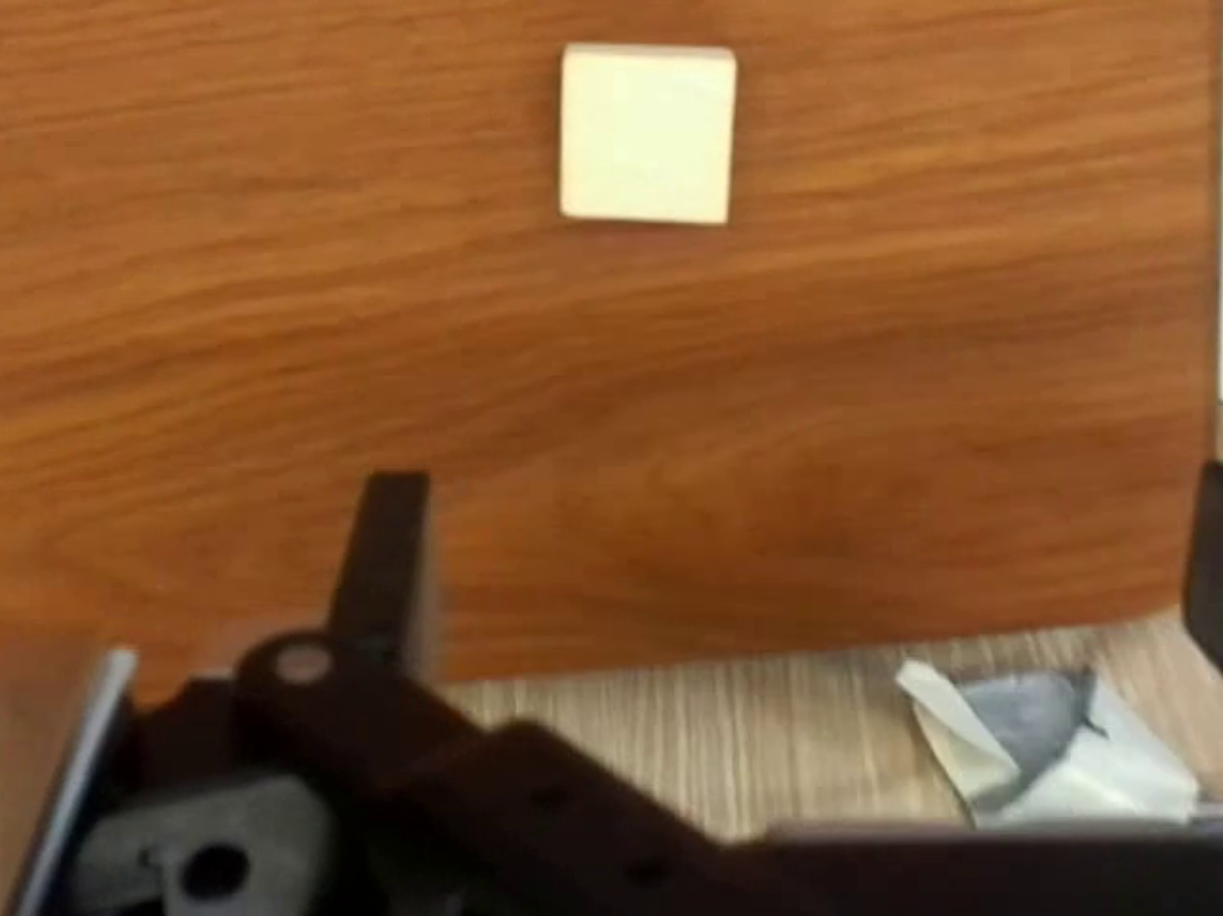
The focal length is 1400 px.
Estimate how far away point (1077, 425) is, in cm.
28.3
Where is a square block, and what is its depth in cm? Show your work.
Position in the image: (646, 96)
Endpoints: (643, 219), (649, 46)
Apparent size = √((649 − 643)² + (219 − 46)²) = 173 px
Actual size ≈ 3.2 cm
Depth = focal length × actual size / apparent size = 1400 × 3.2 / 173 = 25.9 cm
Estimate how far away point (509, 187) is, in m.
0.27
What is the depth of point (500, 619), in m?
0.30
